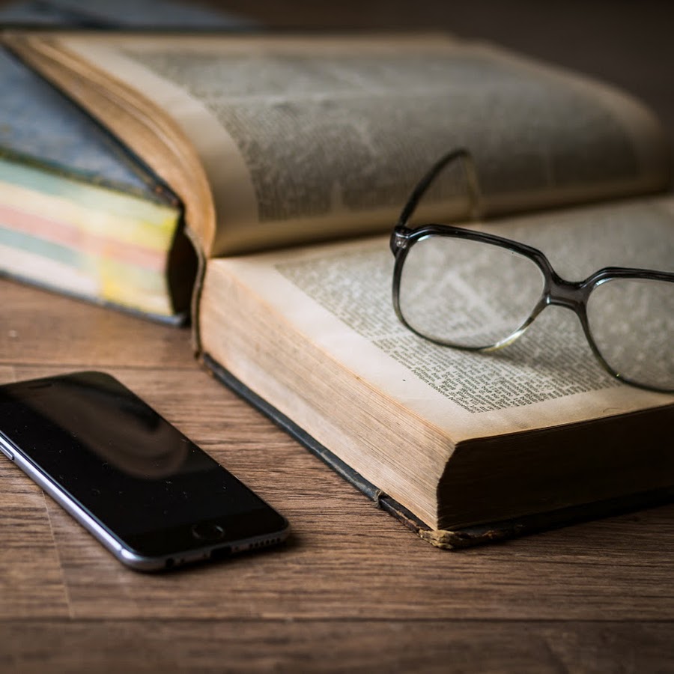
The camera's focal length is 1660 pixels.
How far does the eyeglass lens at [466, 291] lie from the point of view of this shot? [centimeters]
Approximately 57.9 cm
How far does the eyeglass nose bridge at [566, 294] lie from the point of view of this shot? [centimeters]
Approximately 54.6 cm
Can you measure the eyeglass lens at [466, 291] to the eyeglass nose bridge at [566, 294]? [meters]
Approximately 0.045 m
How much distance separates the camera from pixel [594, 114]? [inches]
Approximately 27.6 in
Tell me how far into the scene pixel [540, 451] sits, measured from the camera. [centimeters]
Approximately 49.6 cm
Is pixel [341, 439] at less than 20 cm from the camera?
Nope
